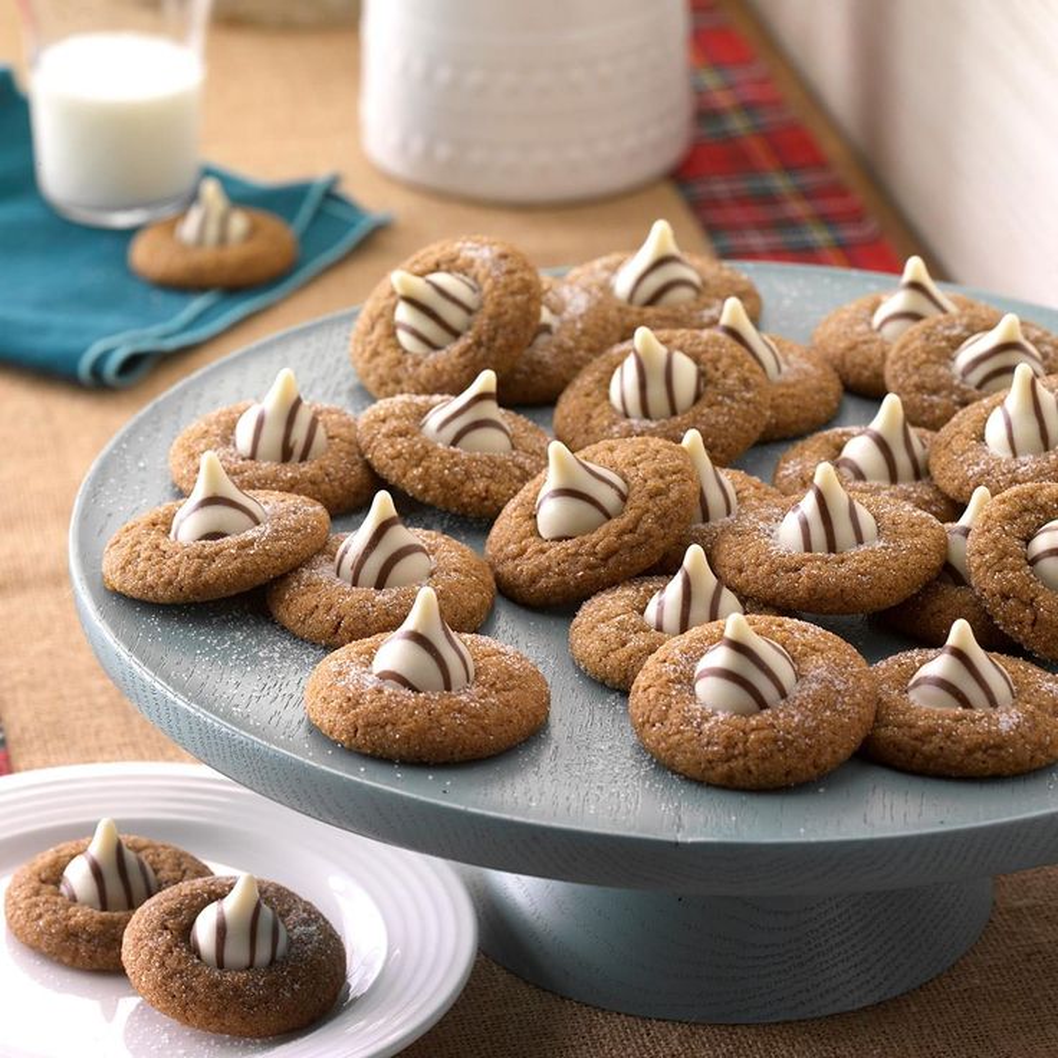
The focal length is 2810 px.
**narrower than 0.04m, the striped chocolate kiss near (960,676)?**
yes

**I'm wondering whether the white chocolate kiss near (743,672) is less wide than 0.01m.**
no

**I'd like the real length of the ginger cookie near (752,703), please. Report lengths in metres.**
0.055

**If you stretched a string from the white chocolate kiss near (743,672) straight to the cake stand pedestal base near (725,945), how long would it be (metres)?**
0.104

